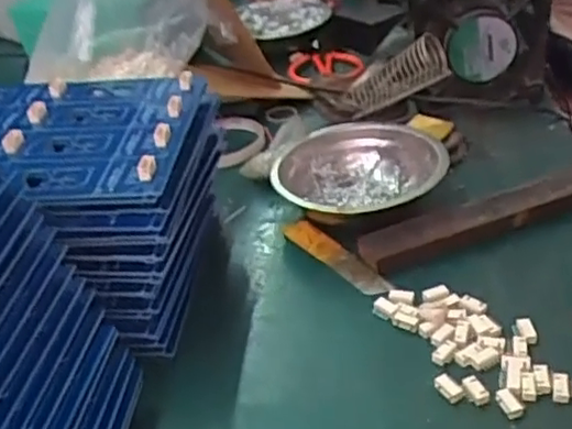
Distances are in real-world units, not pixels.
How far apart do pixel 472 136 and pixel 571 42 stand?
0.710 metres

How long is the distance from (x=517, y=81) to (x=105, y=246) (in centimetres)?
44.0

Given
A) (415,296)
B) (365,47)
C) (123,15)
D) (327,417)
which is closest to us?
(327,417)

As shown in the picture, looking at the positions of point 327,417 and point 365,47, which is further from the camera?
point 365,47

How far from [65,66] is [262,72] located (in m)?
0.188

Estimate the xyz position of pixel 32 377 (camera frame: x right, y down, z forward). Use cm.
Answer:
(-11.0, 7.1, 31.9)

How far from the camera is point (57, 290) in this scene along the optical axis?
350 millimetres

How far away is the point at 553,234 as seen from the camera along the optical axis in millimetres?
485

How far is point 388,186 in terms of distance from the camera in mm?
557

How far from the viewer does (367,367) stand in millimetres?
408

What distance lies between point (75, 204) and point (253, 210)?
202mm

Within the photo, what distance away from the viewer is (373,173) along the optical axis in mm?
570

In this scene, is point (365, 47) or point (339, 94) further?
point (365, 47)

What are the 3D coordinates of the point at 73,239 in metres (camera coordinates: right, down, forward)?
(-0.113, 0.013, 0.391)

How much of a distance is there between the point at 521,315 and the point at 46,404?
26.7 cm

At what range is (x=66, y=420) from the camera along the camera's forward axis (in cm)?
33.1

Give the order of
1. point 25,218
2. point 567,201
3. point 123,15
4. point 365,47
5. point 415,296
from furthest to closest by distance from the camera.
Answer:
point 365,47, point 123,15, point 567,201, point 415,296, point 25,218

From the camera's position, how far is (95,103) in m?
0.487

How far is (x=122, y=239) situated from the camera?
15.25 inches

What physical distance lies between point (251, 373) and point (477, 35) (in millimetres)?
371

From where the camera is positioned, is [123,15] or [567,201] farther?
[123,15]

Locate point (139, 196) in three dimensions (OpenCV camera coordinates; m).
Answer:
(-0.076, -0.009, 0.380)

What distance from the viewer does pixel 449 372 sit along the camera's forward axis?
1.282 feet
